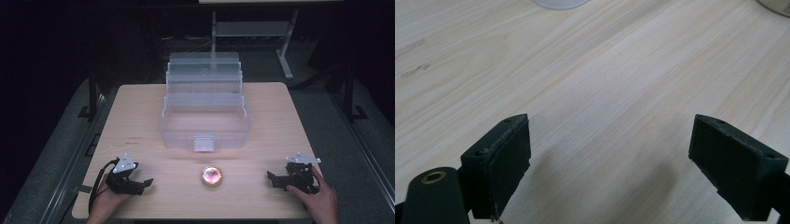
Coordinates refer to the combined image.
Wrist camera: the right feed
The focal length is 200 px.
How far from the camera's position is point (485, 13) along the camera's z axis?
0.169 m

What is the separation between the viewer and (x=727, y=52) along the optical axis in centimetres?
15.2

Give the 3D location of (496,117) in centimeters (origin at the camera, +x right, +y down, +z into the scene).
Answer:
(-6.0, 0.4, 12.6)

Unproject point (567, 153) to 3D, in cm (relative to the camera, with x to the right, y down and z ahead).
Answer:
(-1.5, 2.4, 11.6)

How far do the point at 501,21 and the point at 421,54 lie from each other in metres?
0.063

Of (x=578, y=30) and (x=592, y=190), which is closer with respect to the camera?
(x=592, y=190)

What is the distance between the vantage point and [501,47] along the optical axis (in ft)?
0.499

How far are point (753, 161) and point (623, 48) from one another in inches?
4.45

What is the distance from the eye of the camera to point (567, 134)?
0.398ft

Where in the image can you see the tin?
(774, 5)

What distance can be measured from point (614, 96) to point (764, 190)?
0.088 meters

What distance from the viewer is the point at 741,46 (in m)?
0.155

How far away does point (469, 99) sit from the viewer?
0.131 meters

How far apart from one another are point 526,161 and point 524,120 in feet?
0.057

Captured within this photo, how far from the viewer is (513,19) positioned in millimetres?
166

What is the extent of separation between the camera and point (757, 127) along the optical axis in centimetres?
12.4

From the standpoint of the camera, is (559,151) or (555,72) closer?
(559,151)

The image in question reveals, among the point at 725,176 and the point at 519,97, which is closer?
the point at 725,176
